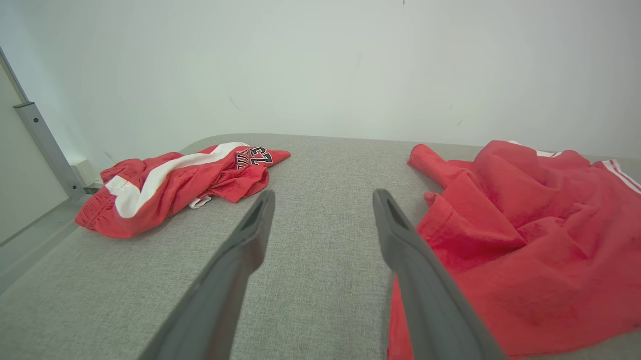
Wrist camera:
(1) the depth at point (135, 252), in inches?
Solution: 9
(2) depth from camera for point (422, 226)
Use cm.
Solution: 21
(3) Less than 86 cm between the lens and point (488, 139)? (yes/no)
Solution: Yes
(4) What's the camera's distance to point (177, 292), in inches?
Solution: 8
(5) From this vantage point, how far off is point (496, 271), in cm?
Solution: 18
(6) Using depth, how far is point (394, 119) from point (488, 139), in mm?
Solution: 246
